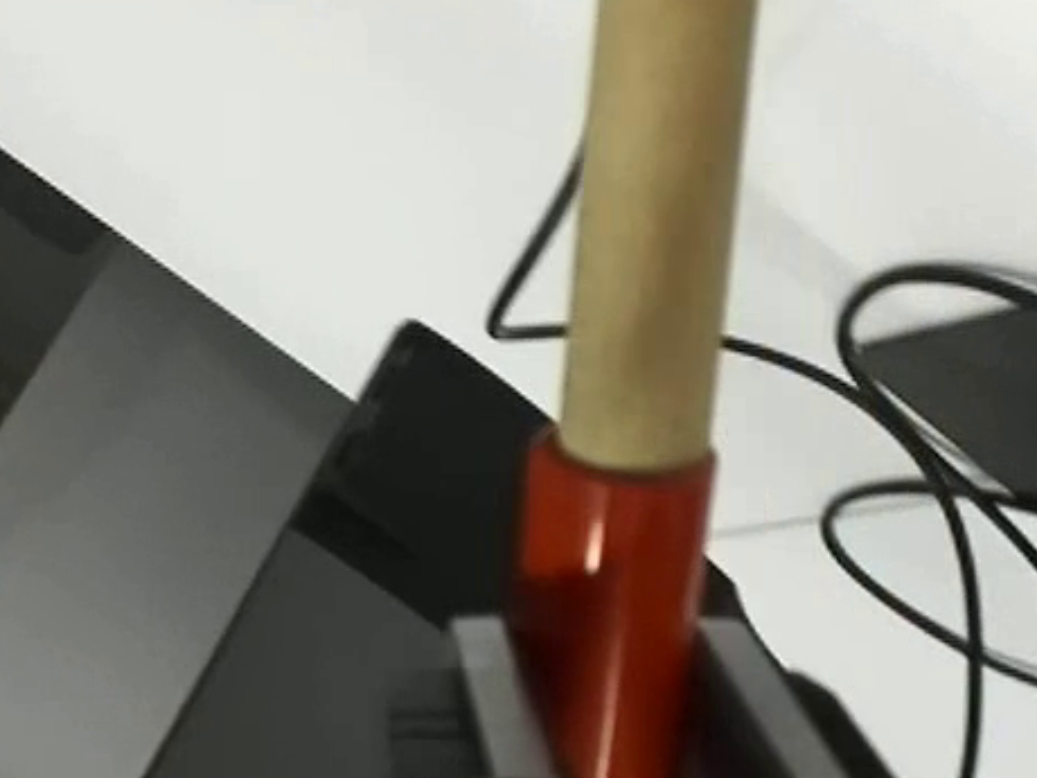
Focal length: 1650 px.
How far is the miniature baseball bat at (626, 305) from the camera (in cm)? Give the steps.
True span ≈ 1.4 cm
Opposite edges: (571, 300), (723, 314)
Span in the image = √((723 - 571)² + (314 - 300)²) = 153 px
Distance = focal length · true span / span in the image = 1650 · 1.4 / 153 = 15.1 cm
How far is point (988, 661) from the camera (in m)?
0.89
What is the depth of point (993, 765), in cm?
103.1
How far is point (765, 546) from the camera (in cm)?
93.7
